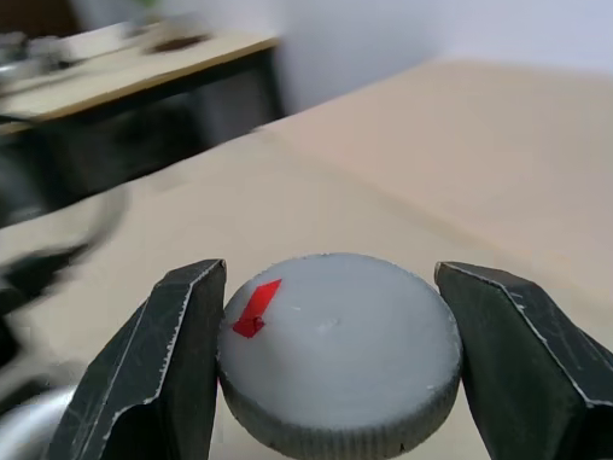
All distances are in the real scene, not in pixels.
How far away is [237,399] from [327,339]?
0.062ft

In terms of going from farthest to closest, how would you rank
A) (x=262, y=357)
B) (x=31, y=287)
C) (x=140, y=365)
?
1. (x=31, y=287)
2. (x=262, y=357)
3. (x=140, y=365)

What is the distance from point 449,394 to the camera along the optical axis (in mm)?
78

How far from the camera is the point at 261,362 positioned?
0.274ft

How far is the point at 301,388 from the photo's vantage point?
0.258ft

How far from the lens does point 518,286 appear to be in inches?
3.08

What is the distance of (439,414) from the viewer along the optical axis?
78 mm

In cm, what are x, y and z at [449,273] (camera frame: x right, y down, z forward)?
(2.9, 0.9, 9.8)

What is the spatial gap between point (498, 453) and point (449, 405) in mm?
10

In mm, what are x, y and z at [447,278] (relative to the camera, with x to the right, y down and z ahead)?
(29, 10, 99)

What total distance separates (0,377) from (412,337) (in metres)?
0.15

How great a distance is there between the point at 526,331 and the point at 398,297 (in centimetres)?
2.9

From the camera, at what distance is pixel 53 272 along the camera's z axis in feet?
0.62

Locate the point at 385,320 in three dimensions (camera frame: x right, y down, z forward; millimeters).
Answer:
(15, 17, 90)

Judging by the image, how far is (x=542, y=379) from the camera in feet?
0.22

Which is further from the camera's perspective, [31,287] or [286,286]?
[31,287]

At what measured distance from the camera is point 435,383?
3.07 inches

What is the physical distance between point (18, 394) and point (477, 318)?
157 mm

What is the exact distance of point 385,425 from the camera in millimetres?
73

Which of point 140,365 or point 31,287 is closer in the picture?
point 140,365

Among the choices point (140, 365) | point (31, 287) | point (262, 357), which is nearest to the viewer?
point (140, 365)
